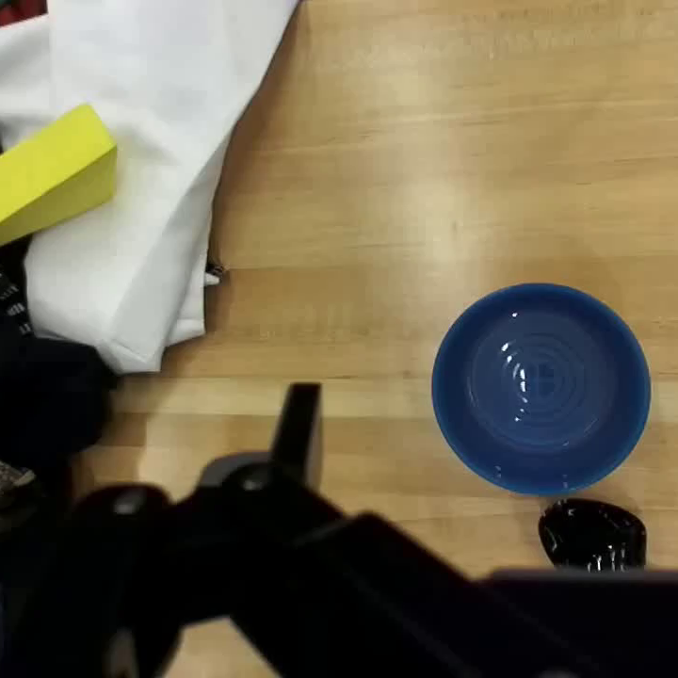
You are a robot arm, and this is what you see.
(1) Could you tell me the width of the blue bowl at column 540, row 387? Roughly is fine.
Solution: 12 centimeters
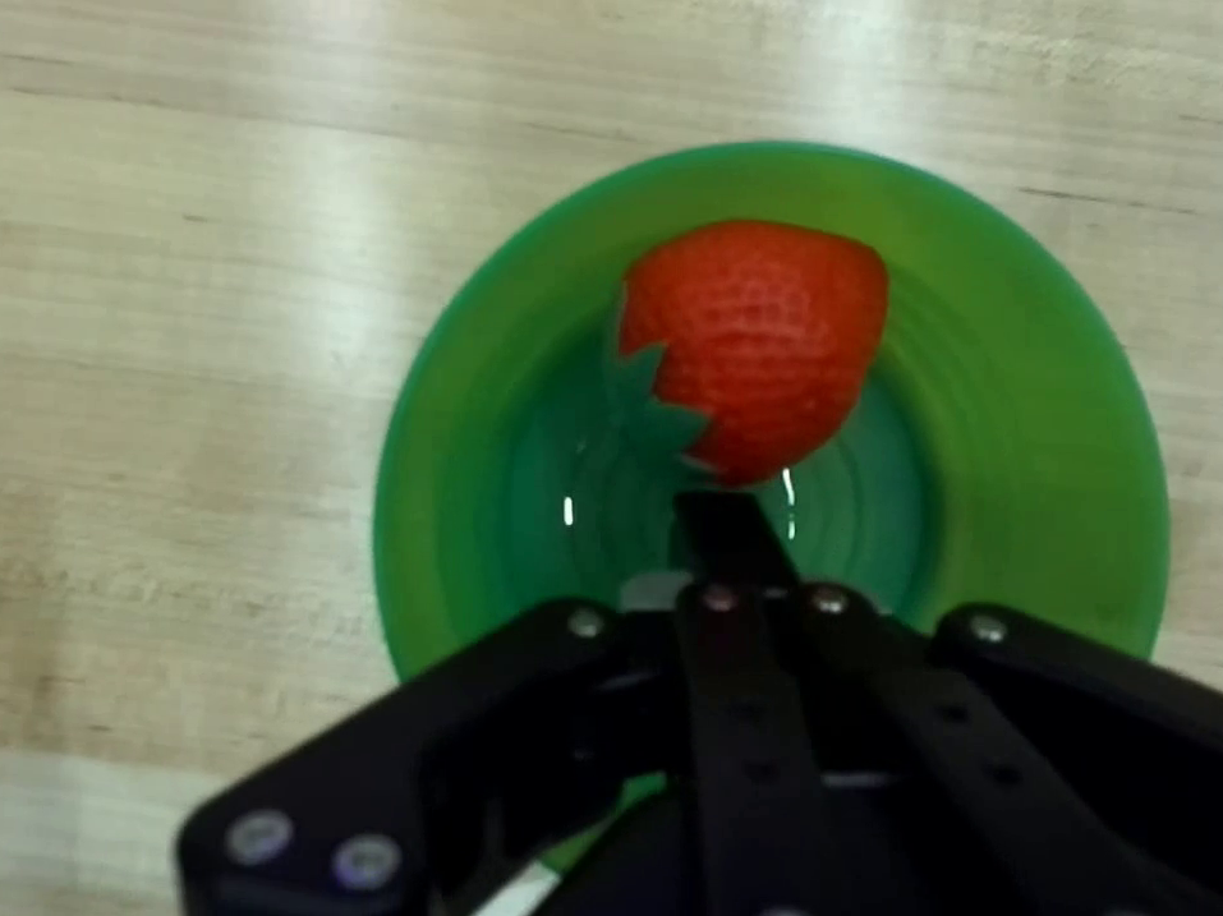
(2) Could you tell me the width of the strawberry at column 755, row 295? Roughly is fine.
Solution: 4 centimeters
